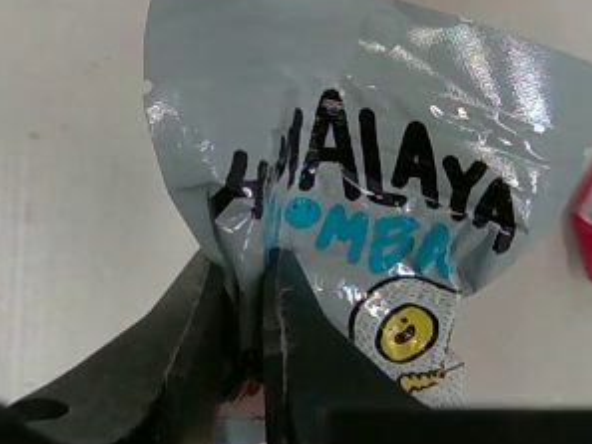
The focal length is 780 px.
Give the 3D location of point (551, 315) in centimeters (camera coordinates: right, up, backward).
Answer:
(10.4, -3.8, -32.4)

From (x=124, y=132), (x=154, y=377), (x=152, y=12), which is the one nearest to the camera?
(x=154, y=377)

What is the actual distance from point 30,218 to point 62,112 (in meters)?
0.043

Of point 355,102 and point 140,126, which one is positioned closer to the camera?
point 355,102

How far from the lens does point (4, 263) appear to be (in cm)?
29.8

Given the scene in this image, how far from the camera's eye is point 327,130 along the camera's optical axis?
132 millimetres

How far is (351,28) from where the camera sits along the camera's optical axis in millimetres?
130

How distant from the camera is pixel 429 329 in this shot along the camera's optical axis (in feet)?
0.508

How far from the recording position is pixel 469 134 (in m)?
0.139

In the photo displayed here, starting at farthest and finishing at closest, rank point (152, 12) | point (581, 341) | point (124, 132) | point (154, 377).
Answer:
1. point (581, 341)
2. point (124, 132)
3. point (152, 12)
4. point (154, 377)

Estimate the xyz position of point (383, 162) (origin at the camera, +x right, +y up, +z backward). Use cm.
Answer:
(1.5, 1.1, -13.7)

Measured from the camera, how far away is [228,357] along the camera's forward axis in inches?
5.42

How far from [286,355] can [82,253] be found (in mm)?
222

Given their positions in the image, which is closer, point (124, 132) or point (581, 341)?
point (124, 132)

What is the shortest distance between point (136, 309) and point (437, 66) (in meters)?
0.199

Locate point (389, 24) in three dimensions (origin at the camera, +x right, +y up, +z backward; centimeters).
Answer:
(1.6, 3.4, -13.2)

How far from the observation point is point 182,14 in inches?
4.68

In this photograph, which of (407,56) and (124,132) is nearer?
(407,56)

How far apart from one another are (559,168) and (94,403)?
10.1 centimetres

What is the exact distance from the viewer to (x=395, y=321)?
15.2 centimetres

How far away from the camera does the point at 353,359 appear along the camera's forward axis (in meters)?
0.093

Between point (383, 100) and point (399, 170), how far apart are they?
0.013 metres

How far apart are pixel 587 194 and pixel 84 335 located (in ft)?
0.680
